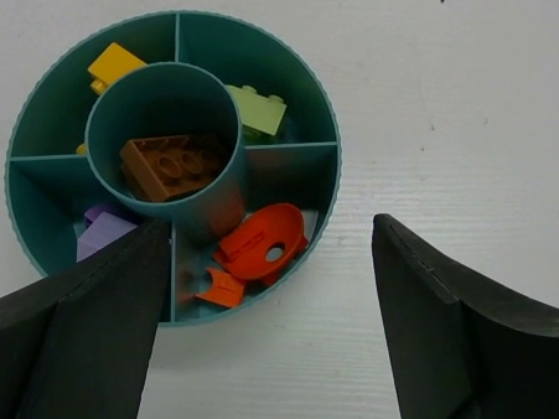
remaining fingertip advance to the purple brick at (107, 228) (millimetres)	25
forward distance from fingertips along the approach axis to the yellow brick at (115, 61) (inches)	4.2
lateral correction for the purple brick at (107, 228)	left
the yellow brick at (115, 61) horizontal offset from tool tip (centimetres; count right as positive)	-7.7
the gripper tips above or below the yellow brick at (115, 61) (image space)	below
